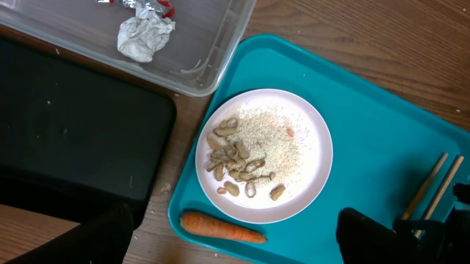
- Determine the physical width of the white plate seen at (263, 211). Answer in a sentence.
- To fit around the white plate seen at (263, 211), the fingers should spread 18.7 centimetres.
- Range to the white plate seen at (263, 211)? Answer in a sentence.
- From the viewpoint of this photo, the white plate seen at (263, 211) is 34.3 centimetres away.
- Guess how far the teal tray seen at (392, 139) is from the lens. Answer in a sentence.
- Looking through the camera, the teal tray seen at (392, 139) is about 35.6 centimetres away.
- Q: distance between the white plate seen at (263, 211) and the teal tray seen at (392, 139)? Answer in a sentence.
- The distance of the white plate seen at (263, 211) from the teal tray seen at (392, 139) is about 22.2 centimetres.
